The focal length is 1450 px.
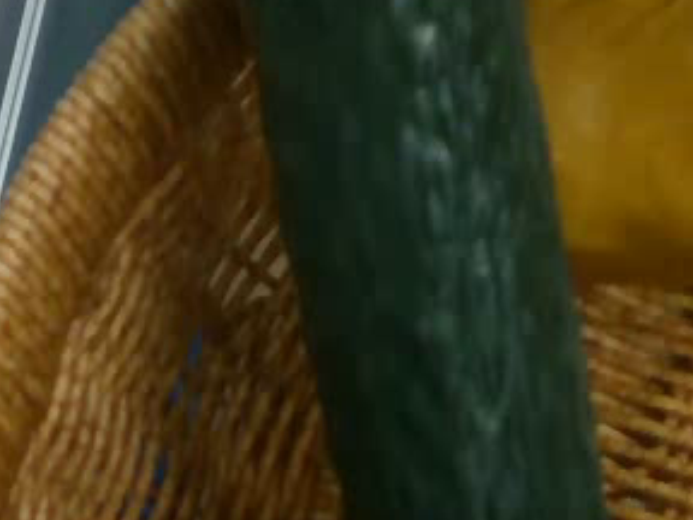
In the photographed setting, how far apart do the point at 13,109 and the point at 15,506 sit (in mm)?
230

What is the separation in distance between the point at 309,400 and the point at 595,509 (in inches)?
2.86

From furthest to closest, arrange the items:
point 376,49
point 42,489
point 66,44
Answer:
point 66,44
point 42,489
point 376,49

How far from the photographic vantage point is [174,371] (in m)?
0.240

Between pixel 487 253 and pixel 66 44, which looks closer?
pixel 487 253

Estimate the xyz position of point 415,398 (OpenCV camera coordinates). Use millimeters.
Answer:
(9, 18, 186)

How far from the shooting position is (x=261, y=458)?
0.251 metres

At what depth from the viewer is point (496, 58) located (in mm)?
191

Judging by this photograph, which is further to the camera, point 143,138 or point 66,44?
point 66,44

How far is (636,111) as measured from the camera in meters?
0.223

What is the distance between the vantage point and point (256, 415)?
0.819 feet

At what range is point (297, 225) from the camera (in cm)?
19.5

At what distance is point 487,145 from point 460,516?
4.7 centimetres

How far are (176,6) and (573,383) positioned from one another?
0.280ft

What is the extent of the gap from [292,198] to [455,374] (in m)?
0.032

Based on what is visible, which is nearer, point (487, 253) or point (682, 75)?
point (487, 253)

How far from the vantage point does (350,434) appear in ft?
0.633

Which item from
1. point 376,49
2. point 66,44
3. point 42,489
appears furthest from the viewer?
point 66,44

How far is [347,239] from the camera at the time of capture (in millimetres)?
189

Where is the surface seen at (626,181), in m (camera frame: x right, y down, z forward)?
(0.041, -0.012, 0.224)

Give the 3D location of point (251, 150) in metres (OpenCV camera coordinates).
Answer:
(-0.016, -0.018, 0.244)

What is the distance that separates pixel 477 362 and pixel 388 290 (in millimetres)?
14

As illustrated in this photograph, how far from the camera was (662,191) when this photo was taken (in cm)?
22.3
